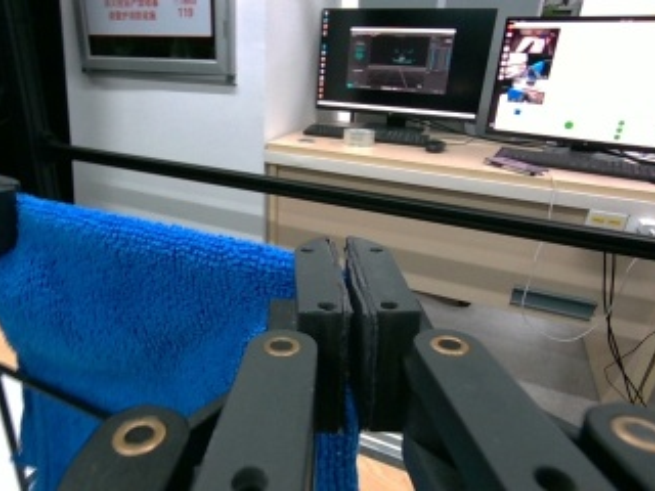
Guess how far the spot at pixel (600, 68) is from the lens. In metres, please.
1.35 m
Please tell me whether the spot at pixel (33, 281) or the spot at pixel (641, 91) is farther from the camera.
the spot at pixel (641, 91)
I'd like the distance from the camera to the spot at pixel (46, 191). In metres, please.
1.44 m
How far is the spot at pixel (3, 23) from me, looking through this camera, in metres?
1.22 m
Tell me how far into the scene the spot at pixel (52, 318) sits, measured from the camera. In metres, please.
0.16 m
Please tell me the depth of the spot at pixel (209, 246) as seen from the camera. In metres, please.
0.13 m
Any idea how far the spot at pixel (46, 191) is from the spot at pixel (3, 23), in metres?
0.51 m
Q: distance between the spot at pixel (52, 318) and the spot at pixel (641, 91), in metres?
1.60 m
